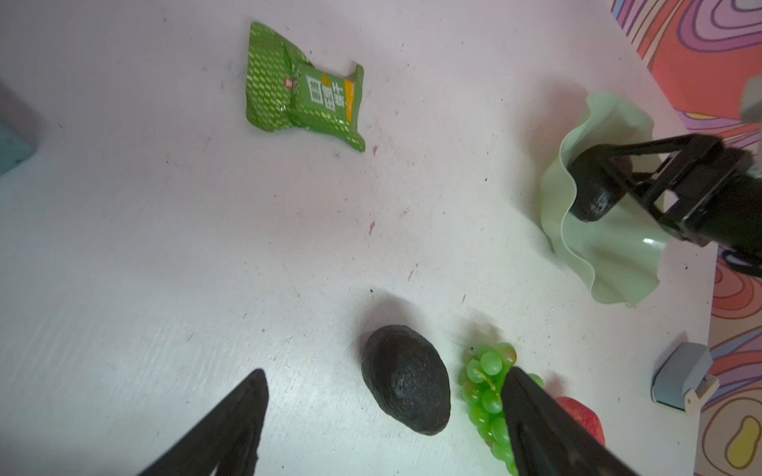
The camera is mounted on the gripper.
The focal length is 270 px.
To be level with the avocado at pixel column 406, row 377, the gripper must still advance 6 centimeters.
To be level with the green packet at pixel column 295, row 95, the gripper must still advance 15 centimeters.
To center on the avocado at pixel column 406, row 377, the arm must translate right.
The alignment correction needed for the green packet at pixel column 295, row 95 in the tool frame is 6 centimeters left and 9 centimeters up.
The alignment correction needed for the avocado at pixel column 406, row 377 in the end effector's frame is 2 centimeters right and 8 centimeters down.
